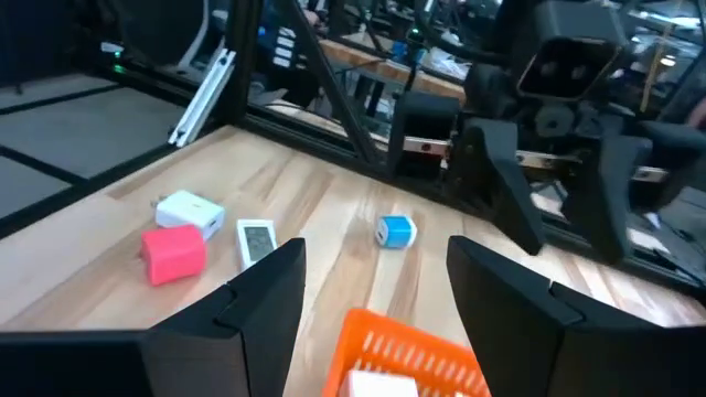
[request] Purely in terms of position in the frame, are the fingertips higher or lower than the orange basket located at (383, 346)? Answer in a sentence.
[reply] In the frame, the fingertips appear higher than the orange basket located at (383, 346).
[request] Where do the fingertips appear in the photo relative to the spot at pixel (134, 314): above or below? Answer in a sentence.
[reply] The fingertips appear above the spot at pixel (134, 314) in the photo.
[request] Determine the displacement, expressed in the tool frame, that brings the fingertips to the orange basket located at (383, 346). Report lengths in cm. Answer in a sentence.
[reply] In the gripper frame, the offset from the fingertips to the orange basket located at (383, 346) is 1.0 cm to the right, 12.1 cm down and 9.0 cm forward.
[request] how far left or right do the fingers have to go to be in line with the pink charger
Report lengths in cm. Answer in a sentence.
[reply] For the fingers to line up with the pink charger, the hand should shift 14.3 cm to the left.
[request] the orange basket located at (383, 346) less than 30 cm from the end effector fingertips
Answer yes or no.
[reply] yes
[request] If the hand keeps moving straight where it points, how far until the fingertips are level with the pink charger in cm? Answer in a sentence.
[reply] The forward offset of the pink charger from the gripper's fingertips along the approach axis is 14.0 cm.
